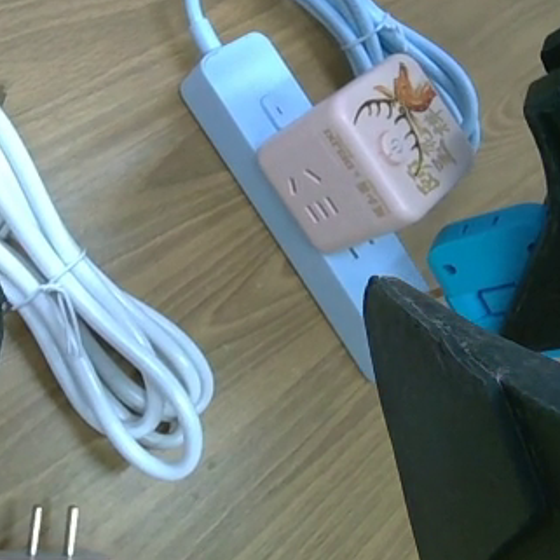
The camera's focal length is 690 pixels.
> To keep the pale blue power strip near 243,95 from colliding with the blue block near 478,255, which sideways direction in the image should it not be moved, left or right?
right
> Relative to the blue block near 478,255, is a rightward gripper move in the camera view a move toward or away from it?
toward
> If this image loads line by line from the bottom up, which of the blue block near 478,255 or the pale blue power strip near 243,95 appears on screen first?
the blue block
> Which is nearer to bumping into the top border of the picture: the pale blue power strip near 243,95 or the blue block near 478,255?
the pale blue power strip
